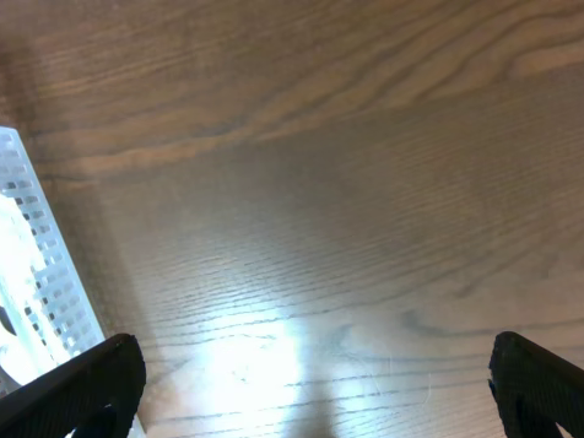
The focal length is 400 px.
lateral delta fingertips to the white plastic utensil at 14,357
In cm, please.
That's 27.7 centimeters to the left.

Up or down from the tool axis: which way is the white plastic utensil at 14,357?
The gripper should go down.

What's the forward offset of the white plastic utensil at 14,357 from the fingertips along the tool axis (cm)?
20.8 centimeters from the fingertips.

